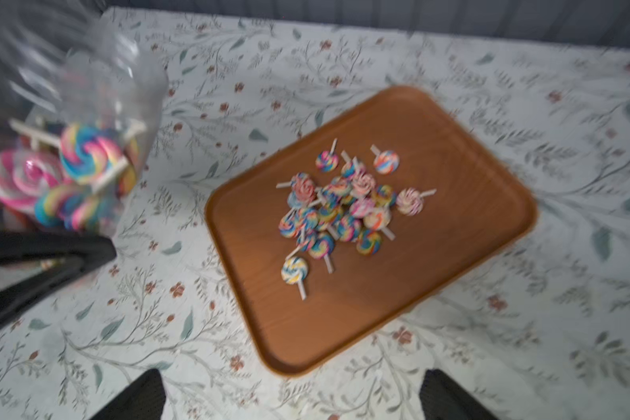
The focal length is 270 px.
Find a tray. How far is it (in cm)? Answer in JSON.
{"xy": [421, 289], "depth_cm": 25.6}
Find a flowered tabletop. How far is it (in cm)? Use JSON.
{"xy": [546, 370], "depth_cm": 22.0}
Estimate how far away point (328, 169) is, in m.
0.319
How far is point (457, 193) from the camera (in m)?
0.283
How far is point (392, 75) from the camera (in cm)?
36.1
